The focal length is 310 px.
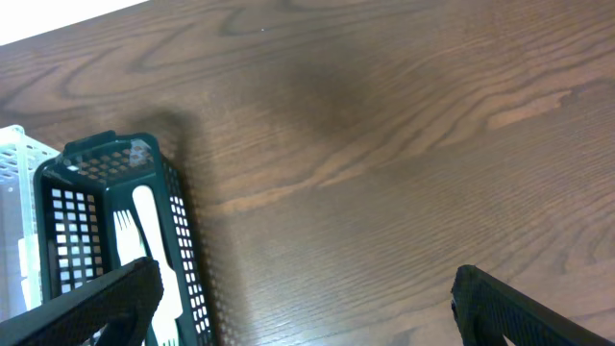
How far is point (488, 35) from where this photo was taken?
42.1 cm

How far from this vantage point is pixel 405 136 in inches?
15.40

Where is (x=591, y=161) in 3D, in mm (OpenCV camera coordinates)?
(345, -12, 371)

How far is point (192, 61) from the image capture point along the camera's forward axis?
0.433 metres

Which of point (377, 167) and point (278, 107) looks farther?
point (278, 107)

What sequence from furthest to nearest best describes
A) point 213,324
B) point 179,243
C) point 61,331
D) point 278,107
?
point 278,107 > point 213,324 > point 179,243 > point 61,331

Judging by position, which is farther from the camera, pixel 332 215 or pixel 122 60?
pixel 122 60

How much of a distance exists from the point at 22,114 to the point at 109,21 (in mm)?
177

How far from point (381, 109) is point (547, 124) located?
0.207m

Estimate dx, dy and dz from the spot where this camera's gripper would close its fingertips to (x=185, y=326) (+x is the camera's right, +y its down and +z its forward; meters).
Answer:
(-0.106, 0.103, 0.181)

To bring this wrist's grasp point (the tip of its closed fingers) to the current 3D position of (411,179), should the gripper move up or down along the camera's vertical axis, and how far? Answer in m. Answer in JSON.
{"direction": "up", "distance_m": 0.026}

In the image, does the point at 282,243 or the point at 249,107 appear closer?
the point at 282,243

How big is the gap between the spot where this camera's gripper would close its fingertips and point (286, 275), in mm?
277

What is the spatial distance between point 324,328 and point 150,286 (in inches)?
11.57

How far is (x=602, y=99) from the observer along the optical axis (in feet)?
1.280

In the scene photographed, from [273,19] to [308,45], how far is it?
68 mm

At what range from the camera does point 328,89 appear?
412 mm

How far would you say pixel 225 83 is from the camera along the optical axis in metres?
0.422

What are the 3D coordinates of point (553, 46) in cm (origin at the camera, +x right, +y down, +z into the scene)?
(33.3, -16.7, 41.2)

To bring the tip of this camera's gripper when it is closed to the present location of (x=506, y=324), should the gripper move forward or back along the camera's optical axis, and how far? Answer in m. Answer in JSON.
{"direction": "back", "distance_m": 0.024}

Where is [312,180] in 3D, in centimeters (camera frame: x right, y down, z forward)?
(1.0, 1.1, 38.4)

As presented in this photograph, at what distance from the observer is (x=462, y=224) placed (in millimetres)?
362

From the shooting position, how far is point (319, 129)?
15.71 inches

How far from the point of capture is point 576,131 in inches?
15.03

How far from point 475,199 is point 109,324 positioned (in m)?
0.385

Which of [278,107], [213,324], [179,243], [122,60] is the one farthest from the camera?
[122,60]

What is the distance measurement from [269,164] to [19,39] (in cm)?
42.3
